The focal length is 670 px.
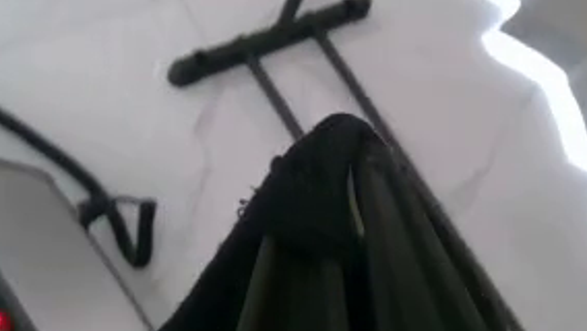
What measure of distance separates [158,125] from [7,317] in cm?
47.1

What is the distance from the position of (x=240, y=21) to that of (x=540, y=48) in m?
0.542

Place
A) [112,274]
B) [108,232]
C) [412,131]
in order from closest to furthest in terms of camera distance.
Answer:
1. [112,274]
2. [108,232]
3. [412,131]

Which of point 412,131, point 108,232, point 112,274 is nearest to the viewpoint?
point 112,274

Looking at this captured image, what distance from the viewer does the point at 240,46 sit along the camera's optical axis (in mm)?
1105

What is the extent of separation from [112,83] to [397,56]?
1.672 ft

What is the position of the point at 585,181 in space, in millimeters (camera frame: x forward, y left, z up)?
(1218, -530, -27)

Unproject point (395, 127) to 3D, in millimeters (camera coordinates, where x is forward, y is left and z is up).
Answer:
(1170, -178, 67)

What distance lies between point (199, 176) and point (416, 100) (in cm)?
42.2

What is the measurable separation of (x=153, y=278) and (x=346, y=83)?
0.473 meters

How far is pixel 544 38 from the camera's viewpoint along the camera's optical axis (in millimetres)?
1205

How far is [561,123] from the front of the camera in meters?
1.244

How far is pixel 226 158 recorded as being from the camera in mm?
1056

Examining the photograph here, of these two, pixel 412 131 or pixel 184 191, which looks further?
pixel 412 131

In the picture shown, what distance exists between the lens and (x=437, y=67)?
1.235 metres

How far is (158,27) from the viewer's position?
1.117 metres

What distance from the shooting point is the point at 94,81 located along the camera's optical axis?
1042mm

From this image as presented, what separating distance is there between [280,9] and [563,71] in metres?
0.526

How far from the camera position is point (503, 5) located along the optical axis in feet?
4.115

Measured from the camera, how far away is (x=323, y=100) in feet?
3.773

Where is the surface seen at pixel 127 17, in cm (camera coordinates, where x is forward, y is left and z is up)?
(111.0, 27.6, 24.7)
